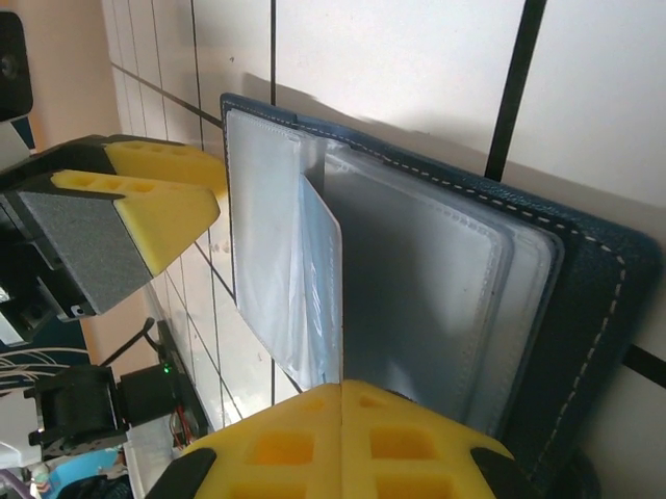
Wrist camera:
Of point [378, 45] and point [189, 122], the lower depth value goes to point [378, 45].
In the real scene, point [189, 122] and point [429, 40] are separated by 21 centimeters, point to point.
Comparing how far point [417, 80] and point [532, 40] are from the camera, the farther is point [417, 80].
